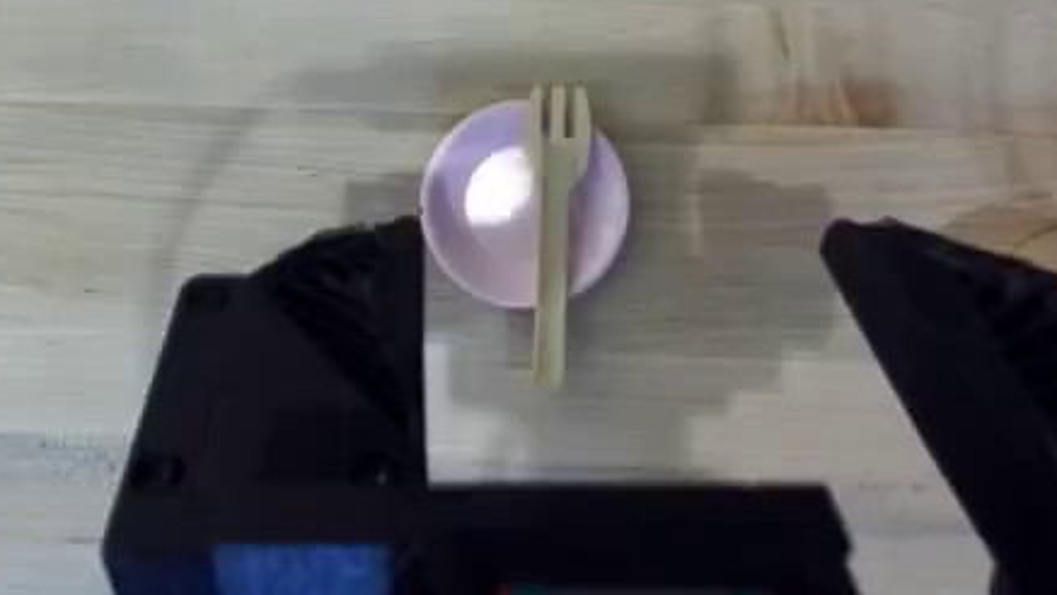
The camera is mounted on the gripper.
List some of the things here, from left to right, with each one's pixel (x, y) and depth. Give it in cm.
- pink bowl: [480, 206]; 34.5 cm
- wooden fork: [559, 129]; 33.1 cm

